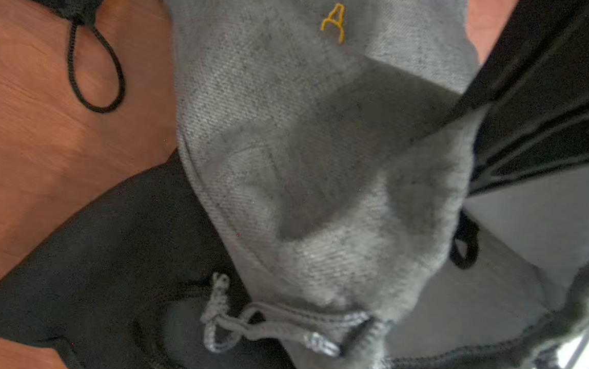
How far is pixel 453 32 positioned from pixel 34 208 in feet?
0.935

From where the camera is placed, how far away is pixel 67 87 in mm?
195

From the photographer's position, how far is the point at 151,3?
206 millimetres

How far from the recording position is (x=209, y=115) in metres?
0.150

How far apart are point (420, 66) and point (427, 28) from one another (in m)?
0.026

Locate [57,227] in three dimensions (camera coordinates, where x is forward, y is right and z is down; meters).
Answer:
(0.194, -0.151, 0.026)

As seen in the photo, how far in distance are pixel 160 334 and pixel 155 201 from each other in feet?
0.253

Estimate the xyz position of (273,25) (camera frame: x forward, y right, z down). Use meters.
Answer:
(0.162, -0.011, -0.068)

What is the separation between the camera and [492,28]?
268mm

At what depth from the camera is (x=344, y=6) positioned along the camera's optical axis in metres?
0.206

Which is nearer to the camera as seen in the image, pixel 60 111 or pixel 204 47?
pixel 204 47

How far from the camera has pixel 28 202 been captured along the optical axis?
0.193 metres

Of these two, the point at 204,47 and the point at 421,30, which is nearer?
the point at 204,47

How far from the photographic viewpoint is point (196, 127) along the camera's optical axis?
14.9 centimetres

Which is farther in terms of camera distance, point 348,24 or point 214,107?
point 348,24

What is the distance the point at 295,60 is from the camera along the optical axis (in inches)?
6.25

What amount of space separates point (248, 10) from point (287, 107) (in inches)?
1.92

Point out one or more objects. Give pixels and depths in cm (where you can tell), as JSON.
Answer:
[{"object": "bulging black pouch", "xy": [114, 274], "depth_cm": 19.8}, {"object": "grey pouch", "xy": [299, 113]}]
